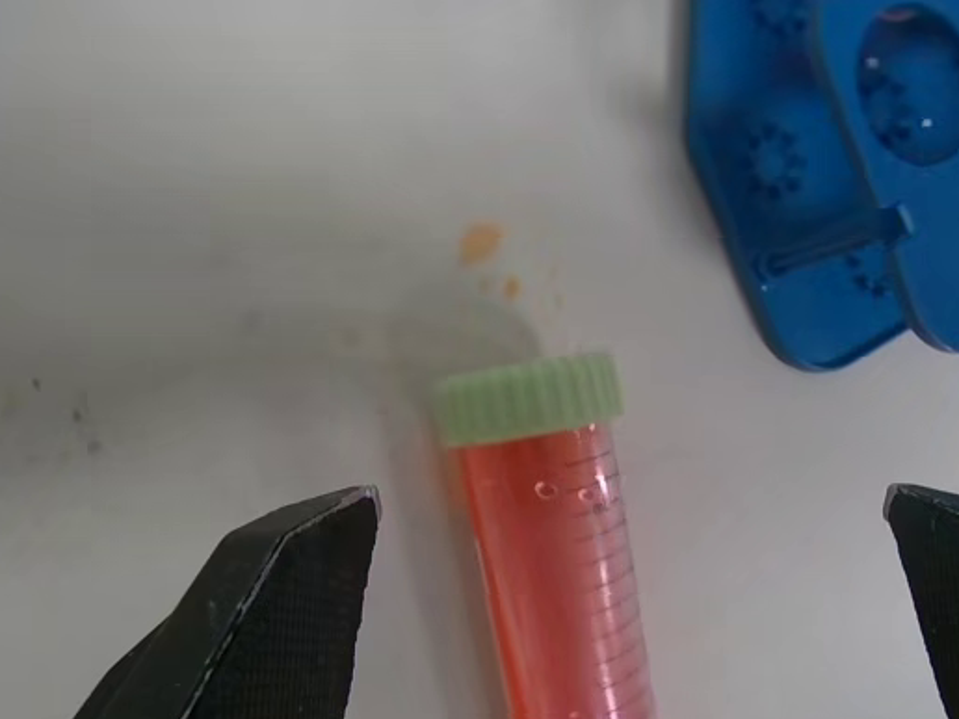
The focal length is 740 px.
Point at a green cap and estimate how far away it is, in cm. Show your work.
Pixel: (539, 398)
Opposite edges: (436, 416), (617, 383)
Span in pixels = √((617 − 436)² + (416 − 383)²) = 184 px
Actual span ≈ 3.2 cm
Distance = focal length × actual span / span in pixels = 740 × 3.2 / 184 = 12.9 cm
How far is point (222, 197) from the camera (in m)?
0.127
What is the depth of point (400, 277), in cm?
13.9
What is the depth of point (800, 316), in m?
0.168
